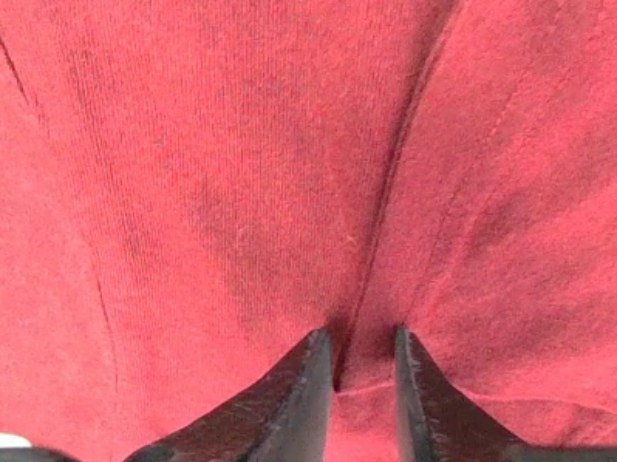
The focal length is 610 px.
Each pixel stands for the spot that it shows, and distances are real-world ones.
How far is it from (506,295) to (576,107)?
0.048 m

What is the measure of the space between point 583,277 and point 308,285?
6.4cm

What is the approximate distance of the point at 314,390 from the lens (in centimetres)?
12.9

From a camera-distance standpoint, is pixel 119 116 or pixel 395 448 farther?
pixel 395 448

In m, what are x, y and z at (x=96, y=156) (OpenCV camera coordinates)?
(-0.043, -0.015, 0.131)

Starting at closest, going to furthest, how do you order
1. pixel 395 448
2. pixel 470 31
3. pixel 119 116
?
pixel 470 31, pixel 119 116, pixel 395 448

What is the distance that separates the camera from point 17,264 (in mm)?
153

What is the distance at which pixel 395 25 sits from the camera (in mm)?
105

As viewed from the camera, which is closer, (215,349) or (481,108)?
(481,108)

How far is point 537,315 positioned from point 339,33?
83 mm

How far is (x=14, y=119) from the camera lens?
5.08 inches

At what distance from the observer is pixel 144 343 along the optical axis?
0.163 metres

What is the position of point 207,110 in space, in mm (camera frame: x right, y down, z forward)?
(-19, -23, 121)

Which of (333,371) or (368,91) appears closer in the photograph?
(368,91)

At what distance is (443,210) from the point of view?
126mm

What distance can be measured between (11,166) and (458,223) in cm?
9.5

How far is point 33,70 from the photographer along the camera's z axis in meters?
0.122

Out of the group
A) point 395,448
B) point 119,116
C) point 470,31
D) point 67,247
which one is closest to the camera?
point 470,31

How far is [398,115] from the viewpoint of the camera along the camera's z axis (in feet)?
0.379

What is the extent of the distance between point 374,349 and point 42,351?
9.1cm

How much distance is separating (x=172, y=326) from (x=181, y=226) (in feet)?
0.104

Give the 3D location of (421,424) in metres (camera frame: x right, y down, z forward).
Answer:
(0.017, 0.029, 0.087)

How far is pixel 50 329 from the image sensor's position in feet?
0.546
